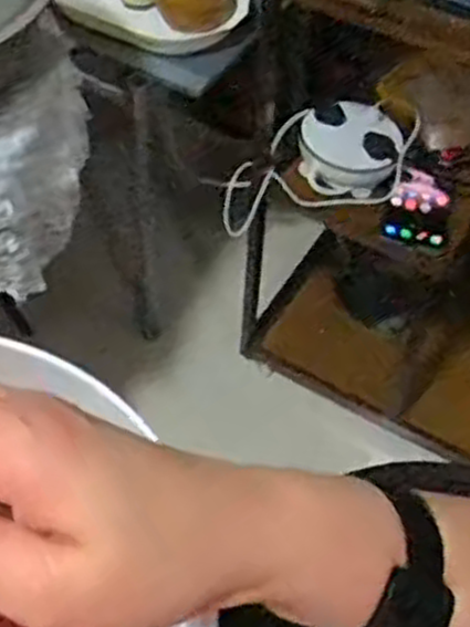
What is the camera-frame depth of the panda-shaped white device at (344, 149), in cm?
106.7
